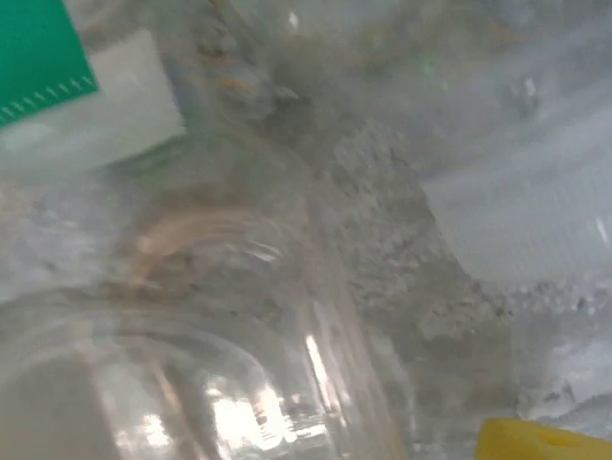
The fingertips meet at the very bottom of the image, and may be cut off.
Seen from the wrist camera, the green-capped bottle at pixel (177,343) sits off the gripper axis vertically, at 11 mm up.
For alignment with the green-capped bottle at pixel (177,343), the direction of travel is left.
